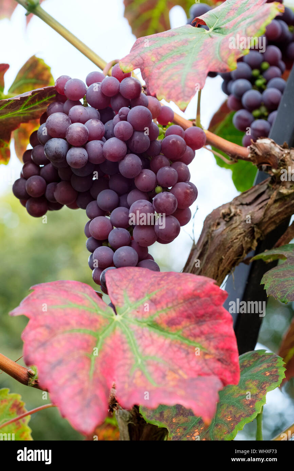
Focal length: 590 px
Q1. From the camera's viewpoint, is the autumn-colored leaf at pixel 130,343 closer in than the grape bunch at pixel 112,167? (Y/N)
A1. Y.

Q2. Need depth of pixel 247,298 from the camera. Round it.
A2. 56 cm.

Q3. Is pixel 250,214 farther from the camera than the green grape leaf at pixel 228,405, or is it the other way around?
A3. Pixel 250,214.

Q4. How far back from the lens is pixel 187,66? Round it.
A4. 40 cm.

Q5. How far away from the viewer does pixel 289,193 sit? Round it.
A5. 52 cm.

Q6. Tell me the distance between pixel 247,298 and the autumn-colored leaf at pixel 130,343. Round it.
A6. 24 cm.

